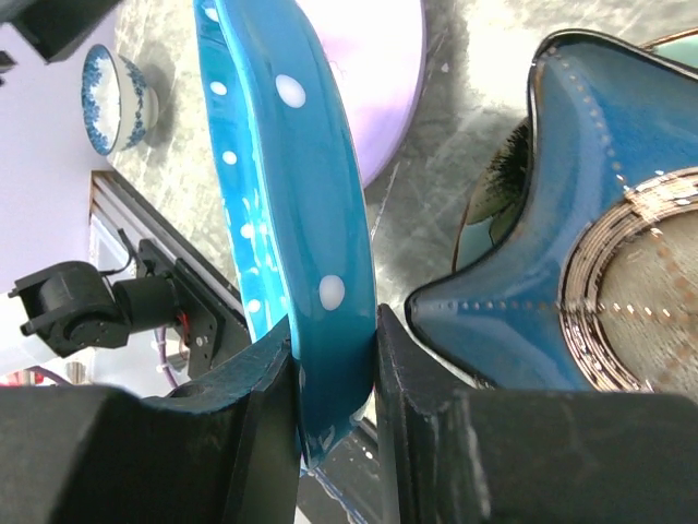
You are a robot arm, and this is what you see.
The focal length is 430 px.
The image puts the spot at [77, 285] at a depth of 42 cm.
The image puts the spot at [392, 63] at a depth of 28 cm.
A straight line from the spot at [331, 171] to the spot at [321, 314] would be 3 cm long.
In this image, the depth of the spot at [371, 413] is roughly 34 cm.
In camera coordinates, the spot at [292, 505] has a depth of 10 cm.
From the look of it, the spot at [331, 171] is 10 cm from the camera.
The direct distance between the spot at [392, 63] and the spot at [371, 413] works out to 26 cm.
